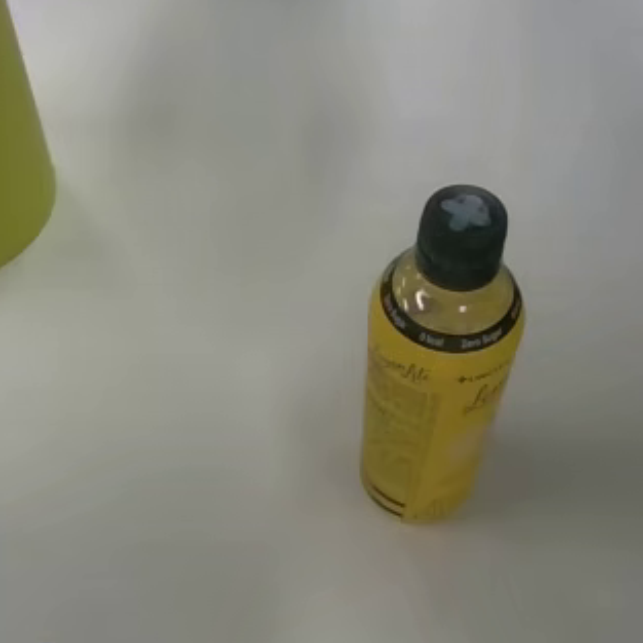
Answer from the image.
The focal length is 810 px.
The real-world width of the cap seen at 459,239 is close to 2.8 centimeters.
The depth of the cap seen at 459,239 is 27.1 centimeters.
